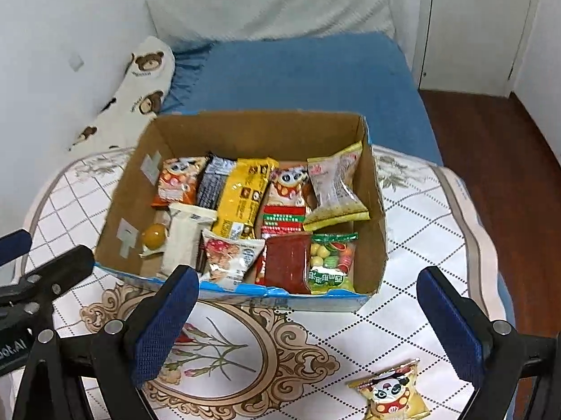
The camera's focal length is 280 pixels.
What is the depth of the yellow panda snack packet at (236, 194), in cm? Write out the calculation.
Real span ≈ 5.8 cm
Opposite edges: (223, 190), (261, 202)
Span in the image = √((261 − 223)² + (202 − 190)²) = 40 px
Depth = focal length × real span / span in the image = 280 × 5.8 / 40 = 40.6 cm
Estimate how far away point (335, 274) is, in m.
0.33
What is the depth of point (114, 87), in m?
1.17
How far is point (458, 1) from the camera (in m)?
1.22
